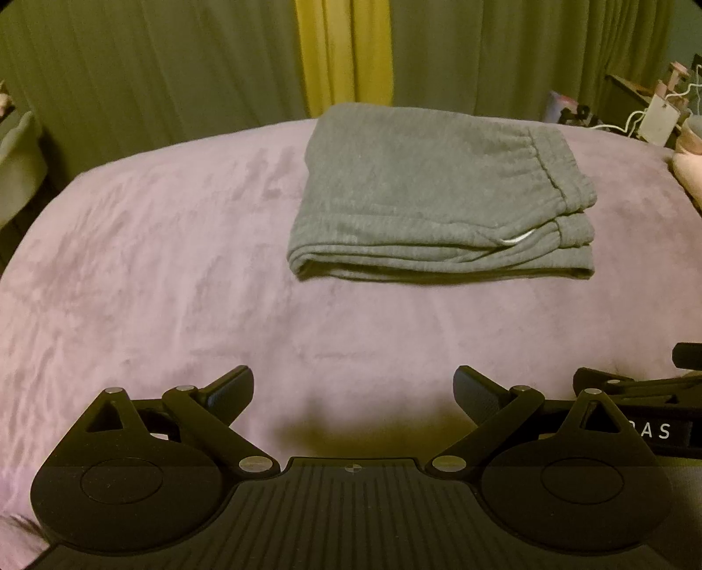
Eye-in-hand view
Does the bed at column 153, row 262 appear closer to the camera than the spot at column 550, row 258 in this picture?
No.
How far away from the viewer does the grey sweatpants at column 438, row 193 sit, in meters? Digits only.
0.343
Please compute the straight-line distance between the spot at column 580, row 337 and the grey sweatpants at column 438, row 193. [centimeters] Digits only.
22.4
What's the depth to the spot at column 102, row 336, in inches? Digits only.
13.0
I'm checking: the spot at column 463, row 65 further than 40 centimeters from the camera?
Yes.
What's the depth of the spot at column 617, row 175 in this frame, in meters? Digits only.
0.456
